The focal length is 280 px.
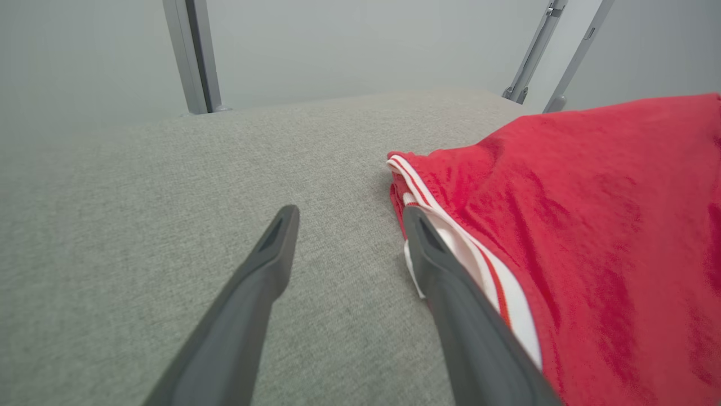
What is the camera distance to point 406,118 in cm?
31.1

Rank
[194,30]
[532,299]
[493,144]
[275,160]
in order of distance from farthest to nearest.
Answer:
[194,30], [275,160], [493,144], [532,299]

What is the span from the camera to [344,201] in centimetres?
18.1

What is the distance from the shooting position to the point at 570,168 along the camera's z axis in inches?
6.15

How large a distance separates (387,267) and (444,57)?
2.552 feet

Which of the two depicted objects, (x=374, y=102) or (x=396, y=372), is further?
(x=374, y=102)

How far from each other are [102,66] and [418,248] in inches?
22.61

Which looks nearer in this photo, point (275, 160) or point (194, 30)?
point (275, 160)

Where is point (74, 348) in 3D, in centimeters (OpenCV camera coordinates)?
(-10.9, 5.8, 9.7)

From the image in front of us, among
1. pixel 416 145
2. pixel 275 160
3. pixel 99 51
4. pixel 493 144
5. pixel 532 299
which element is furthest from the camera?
pixel 99 51

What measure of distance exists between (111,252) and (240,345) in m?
0.118

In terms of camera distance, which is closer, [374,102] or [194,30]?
[374,102]

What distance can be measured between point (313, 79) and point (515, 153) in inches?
21.69

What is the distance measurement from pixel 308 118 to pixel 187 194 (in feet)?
0.495

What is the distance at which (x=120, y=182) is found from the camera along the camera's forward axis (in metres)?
0.170

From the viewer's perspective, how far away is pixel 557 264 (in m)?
0.135

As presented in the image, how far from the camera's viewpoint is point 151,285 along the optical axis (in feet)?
0.395

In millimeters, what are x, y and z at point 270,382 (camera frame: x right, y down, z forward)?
(-33, 69, 100)

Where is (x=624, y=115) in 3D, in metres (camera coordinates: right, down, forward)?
(0.163, -0.049, 0.162)

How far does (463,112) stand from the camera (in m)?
0.354

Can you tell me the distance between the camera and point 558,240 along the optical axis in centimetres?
14.0

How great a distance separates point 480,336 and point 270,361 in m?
0.082

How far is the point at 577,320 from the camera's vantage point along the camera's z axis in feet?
0.404
